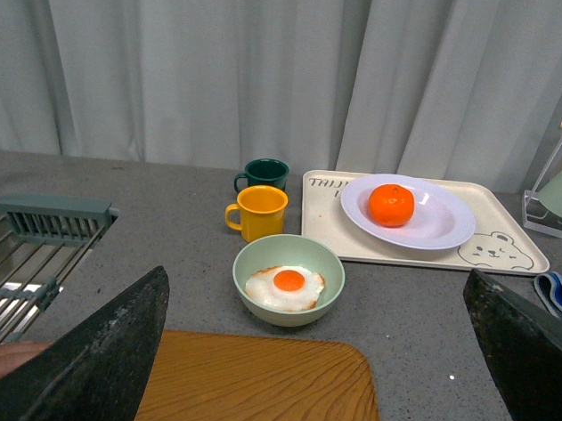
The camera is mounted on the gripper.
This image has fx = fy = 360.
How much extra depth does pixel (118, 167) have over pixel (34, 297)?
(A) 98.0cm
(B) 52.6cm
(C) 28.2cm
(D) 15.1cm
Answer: (C) 28.2cm
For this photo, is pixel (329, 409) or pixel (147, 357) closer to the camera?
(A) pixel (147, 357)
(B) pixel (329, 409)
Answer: (A) pixel (147, 357)
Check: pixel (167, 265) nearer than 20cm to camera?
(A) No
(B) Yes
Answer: (A) No
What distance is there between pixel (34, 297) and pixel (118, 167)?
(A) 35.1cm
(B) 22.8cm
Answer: (A) 35.1cm
